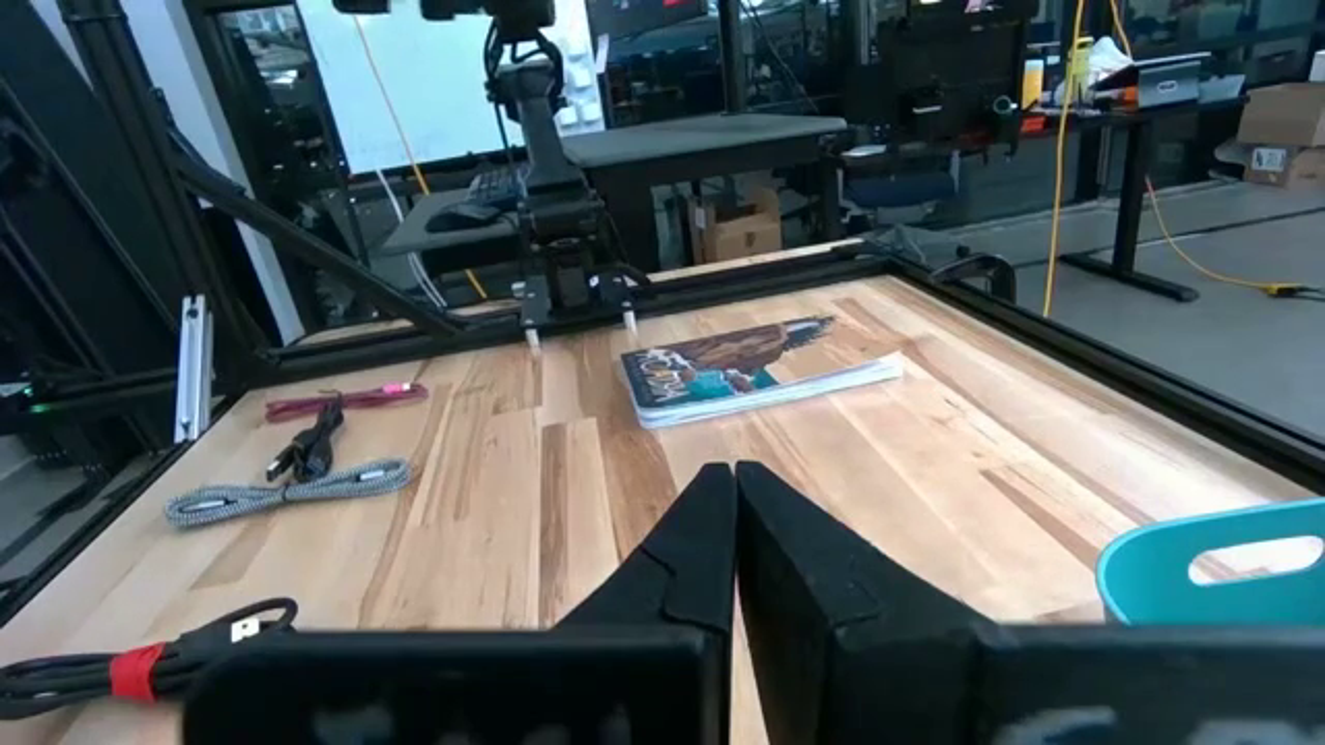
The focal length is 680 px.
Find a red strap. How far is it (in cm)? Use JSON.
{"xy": [131, 663], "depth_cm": 30.6}
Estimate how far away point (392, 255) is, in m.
1.02
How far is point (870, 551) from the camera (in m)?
0.07
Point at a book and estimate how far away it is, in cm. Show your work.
Position in the image: (738, 371)
Edges: (632, 392), (855, 348)
Size in pixels = √((855 - 632)² + (392 - 348)²) = 227 px
Physical size ≈ 19.8 cm
Distance from the camera = focal length · physical size / size in pixels = 680 · 19.8 / 227 = 59.3 cm
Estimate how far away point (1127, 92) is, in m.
2.38
